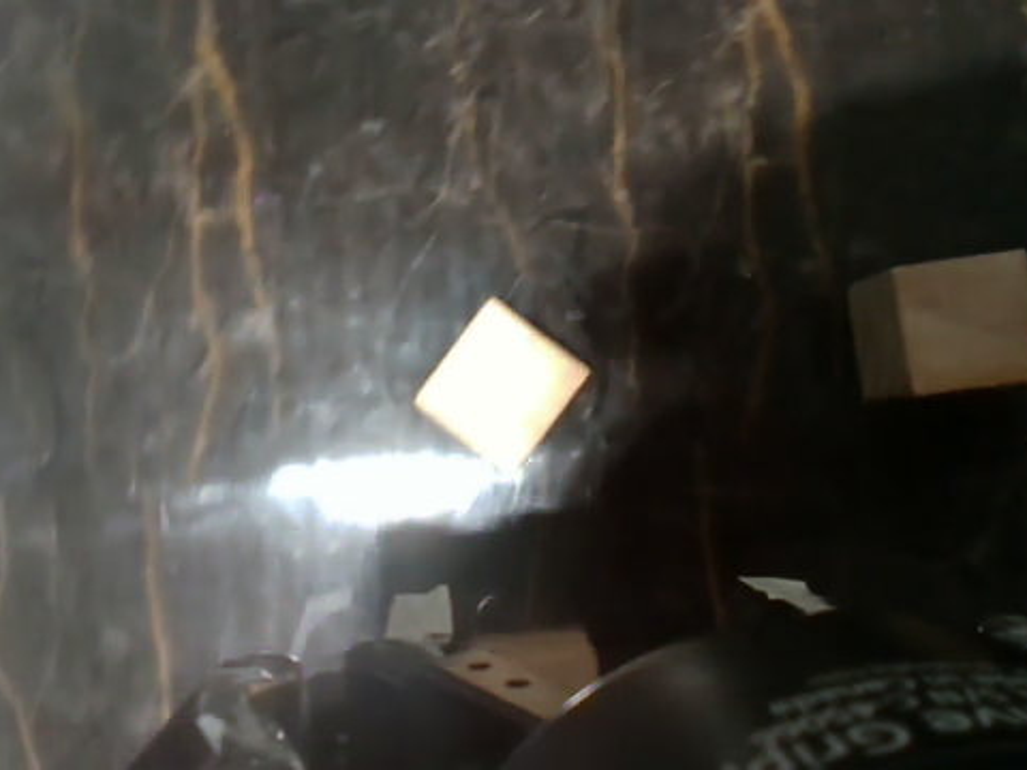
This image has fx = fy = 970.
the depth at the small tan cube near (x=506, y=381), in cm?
22.6
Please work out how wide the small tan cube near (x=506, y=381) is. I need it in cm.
2.9
